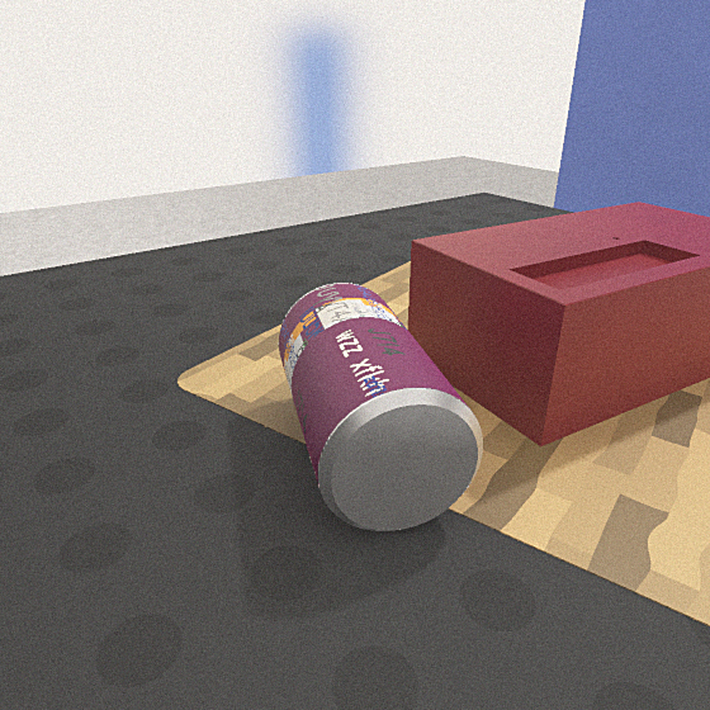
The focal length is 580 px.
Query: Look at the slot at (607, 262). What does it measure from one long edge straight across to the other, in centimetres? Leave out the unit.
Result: 3.5
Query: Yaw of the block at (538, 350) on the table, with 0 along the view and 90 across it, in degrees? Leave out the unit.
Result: 60
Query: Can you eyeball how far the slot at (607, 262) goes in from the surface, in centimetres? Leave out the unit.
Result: 0.8
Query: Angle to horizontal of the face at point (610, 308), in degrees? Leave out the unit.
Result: 90
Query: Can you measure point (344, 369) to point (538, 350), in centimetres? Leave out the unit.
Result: 10.1
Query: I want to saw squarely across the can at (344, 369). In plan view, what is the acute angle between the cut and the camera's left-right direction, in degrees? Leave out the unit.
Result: 14
